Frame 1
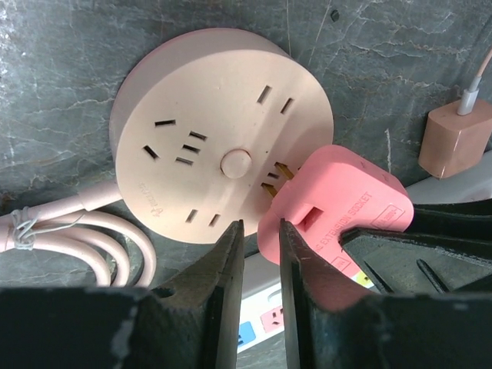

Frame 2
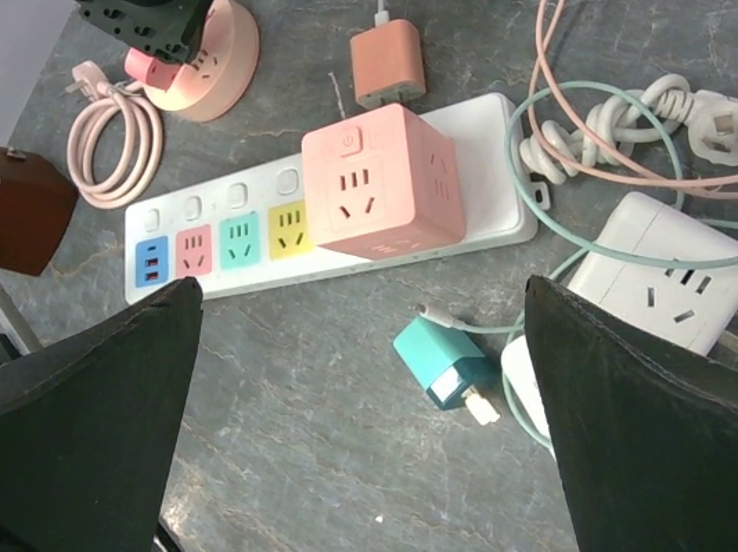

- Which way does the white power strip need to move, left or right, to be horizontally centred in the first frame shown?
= left
